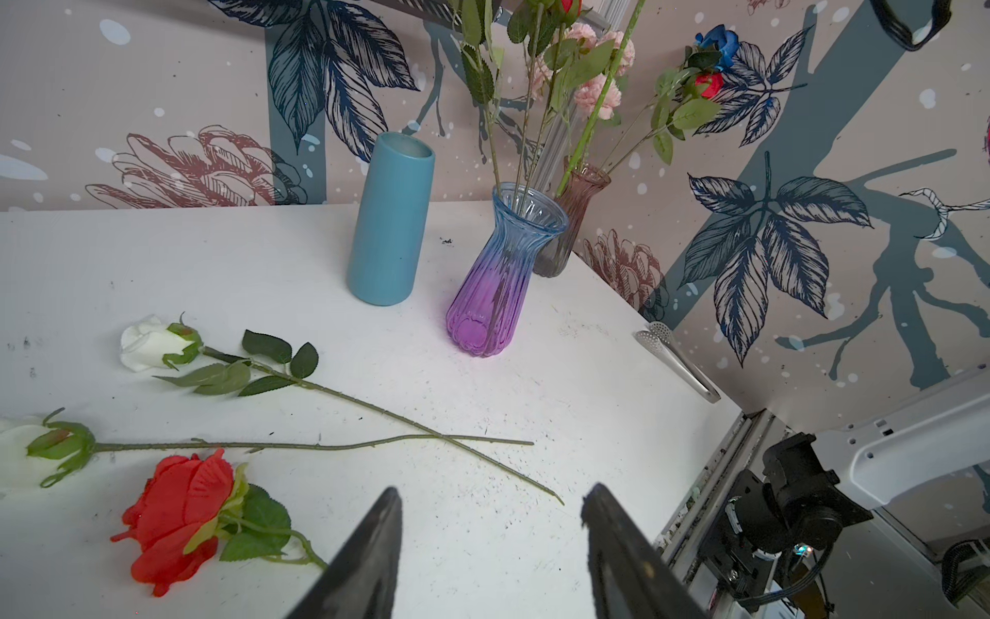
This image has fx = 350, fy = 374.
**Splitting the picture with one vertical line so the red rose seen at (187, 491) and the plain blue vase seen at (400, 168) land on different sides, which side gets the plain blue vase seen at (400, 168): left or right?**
right

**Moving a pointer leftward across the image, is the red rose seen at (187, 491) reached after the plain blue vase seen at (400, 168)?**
yes

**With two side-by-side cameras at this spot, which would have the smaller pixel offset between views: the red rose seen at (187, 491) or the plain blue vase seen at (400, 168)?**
the plain blue vase

